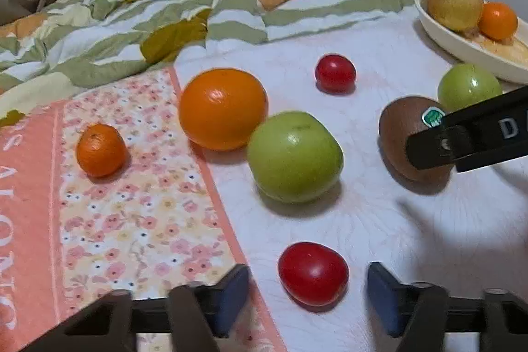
camera range to the red tomato at pixel 313,274 = 6 inches
